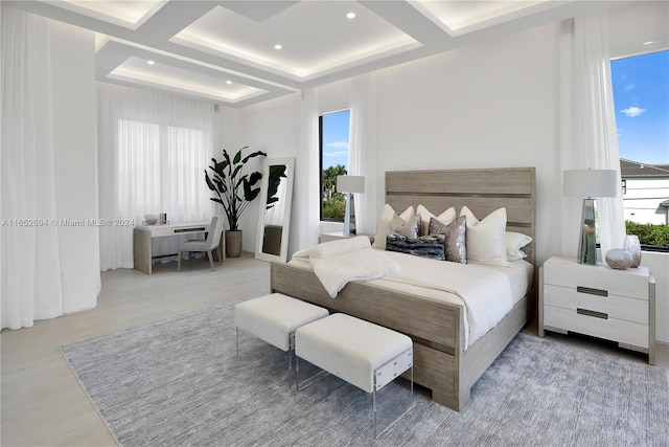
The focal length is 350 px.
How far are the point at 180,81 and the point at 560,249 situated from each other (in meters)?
5.73

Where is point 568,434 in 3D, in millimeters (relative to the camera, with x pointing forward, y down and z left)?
(1855, 1106, -1223)

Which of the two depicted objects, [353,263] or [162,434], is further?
[353,263]

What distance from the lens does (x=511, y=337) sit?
2879 mm

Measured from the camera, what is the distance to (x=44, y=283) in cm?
341

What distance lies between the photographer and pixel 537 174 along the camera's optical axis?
3.51m

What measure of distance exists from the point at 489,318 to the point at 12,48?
455 cm

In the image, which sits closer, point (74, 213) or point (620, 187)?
point (620, 187)

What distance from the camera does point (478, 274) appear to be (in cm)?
269

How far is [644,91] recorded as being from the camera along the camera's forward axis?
3.09 metres

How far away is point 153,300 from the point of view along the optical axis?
13.3ft

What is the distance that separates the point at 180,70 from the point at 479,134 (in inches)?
166

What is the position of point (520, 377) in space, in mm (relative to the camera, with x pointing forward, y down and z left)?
(2424, 1051, -1269)

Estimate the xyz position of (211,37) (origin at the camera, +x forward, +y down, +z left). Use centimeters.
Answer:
(398, -209, 138)

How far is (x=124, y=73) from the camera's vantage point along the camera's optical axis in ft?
17.1

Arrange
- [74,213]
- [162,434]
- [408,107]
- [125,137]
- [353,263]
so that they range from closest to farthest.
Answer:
[162,434], [353,263], [74,213], [408,107], [125,137]

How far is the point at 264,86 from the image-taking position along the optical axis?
17.5 ft

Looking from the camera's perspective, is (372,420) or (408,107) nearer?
(372,420)

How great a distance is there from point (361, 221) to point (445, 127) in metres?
1.64

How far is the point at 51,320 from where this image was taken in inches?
134

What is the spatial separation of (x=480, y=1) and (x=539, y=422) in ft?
10.8

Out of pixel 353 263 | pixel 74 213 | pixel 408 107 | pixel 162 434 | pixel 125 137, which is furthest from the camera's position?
pixel 125 137

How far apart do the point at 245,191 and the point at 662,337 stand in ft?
19.6
